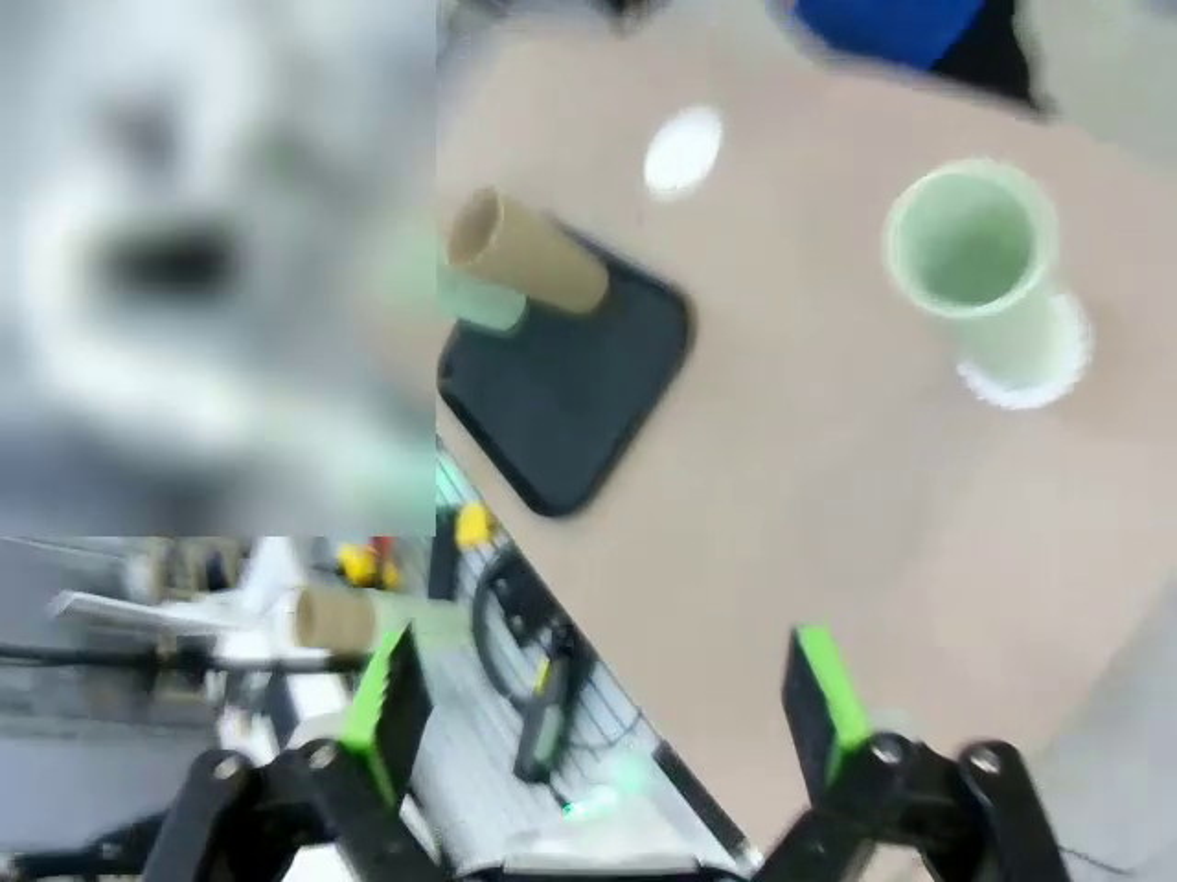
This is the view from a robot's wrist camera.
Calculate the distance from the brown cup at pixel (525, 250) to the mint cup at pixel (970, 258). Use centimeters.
The distance is about 37.5 centimeters.
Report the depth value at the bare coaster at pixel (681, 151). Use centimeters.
Roughly 64.6 centimeters from the viewpoint.
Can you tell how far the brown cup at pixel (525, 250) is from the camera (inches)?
22.8 inches from the camera.
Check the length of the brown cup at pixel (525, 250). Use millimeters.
I'd guess 170 millimeters.
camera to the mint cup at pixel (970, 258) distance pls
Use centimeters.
35.7 centimeters, roughly.
